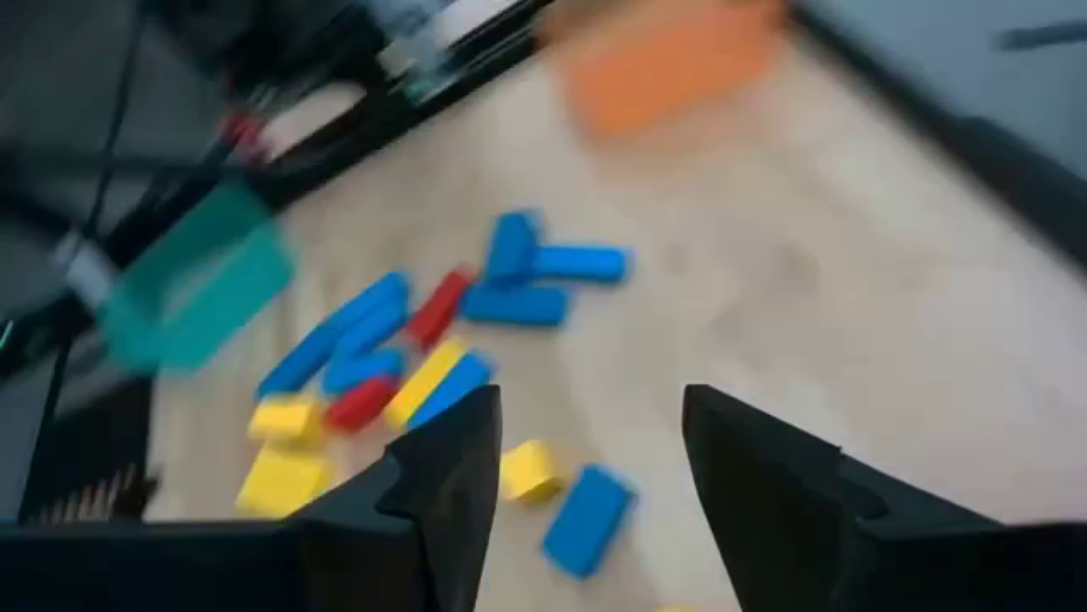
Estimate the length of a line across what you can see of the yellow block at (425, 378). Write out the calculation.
True size ~ 8.2 cm
Edges: (389, 421), (458, 341)
Apparent size = sqrt((458 - 389)**2 + (421 - 341)**2) = 106 px
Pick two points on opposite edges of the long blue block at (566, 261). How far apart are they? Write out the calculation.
True size ~ 8.0 cm
Edges: (531, 259), (628, 266)
Apparent size = sqrt((628 - 531)**2 + (266 - 259)**2) = 97 px
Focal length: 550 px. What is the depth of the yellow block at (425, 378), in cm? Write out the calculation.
Distance = focal length * true size / apparent size = 550 * 8.2 / 106 = 42.5 cm
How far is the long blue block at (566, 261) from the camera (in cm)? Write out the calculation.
Distance = focal length * true size / apparent size = 550 * 8.0 / 97 = 45.4 cm
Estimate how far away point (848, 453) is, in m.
0.316
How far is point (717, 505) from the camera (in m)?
0.090
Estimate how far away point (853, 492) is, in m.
0.063
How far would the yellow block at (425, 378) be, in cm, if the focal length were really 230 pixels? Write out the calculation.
Distance = focal length * true size / apparent size = 230 * 8.2 / 106 = 17.8 cm
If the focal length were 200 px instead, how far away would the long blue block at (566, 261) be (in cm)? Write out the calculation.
Distance = focal length * true size / apparent size = 200 * 8.0 / 97 = 16.5 cm
